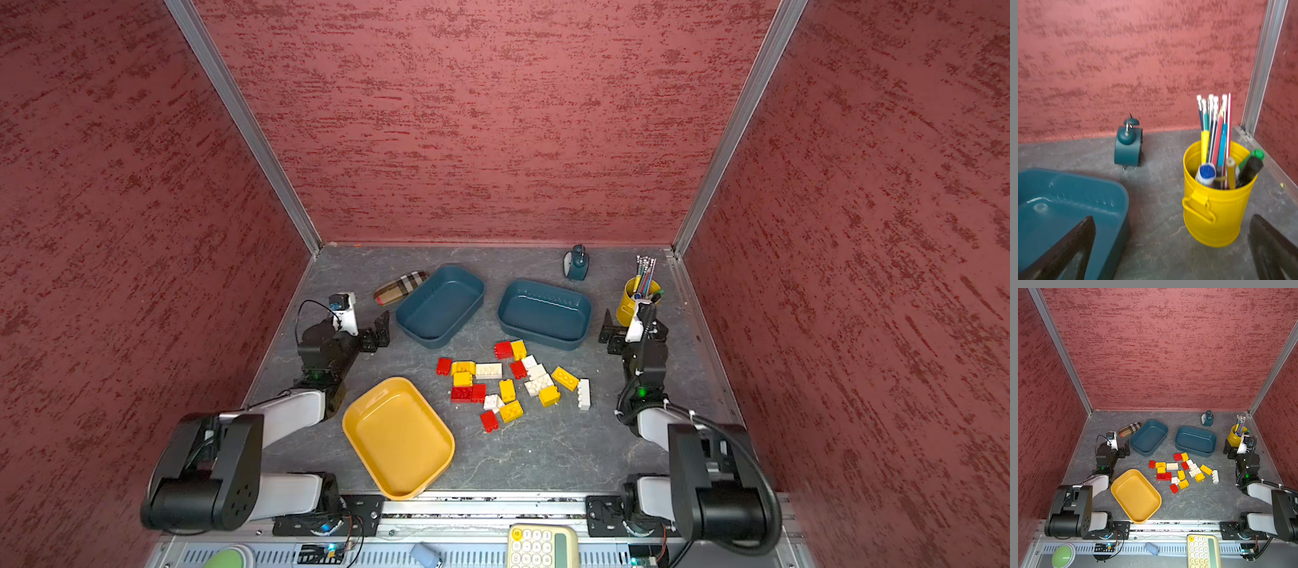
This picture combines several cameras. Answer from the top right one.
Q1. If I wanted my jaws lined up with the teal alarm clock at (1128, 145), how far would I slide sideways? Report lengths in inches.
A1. 3.2 inches left

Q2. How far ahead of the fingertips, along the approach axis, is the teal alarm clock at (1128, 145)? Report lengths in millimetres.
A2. 224 millimetres

